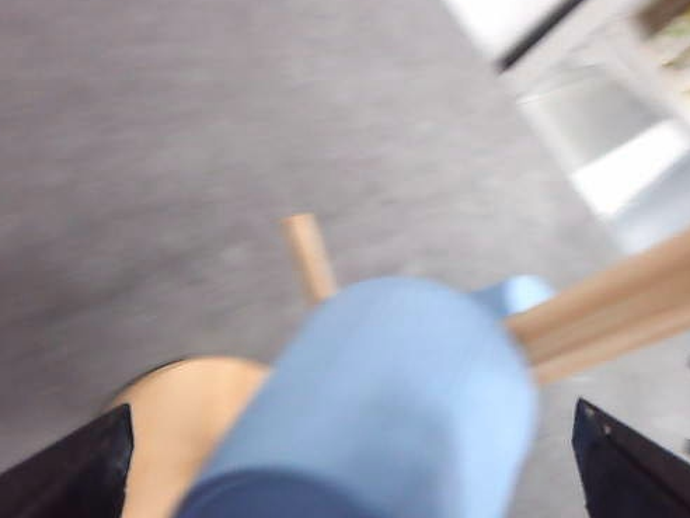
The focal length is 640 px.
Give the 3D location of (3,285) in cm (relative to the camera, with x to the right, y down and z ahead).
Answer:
(-18.7, 1.5, 35.4)

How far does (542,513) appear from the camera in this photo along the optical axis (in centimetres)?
51.6

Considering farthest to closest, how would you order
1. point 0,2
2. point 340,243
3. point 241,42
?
point 241,42, point 340,243, point 0,2

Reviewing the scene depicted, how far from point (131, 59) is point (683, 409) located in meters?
0.68

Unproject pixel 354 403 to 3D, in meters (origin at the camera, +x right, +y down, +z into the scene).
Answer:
(0.002, 0.034, 0.150)

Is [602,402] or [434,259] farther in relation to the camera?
[602,402]

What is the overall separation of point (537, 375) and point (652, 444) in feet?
0.31

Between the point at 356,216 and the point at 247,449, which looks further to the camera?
the point at 356,216

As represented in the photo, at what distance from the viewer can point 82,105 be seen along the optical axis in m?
0.44

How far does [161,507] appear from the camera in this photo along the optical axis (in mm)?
337

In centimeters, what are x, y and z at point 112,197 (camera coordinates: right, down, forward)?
(-15.2, -4.0, 42.1)

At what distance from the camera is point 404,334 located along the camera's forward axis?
17.5 centimetres

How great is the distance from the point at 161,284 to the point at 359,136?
0.908ft

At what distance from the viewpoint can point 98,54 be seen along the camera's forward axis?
0.47 metres

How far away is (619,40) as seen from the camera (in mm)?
1415

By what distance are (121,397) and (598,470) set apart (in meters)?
0.30

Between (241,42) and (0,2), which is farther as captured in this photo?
(241,42)

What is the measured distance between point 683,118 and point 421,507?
1.54 m

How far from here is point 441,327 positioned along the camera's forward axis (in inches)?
7.12

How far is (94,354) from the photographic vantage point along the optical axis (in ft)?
1.20

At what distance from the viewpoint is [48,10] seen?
0.46 m

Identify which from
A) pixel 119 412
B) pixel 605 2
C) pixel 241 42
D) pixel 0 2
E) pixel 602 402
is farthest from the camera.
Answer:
pixel 605 2

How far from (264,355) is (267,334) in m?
0.02
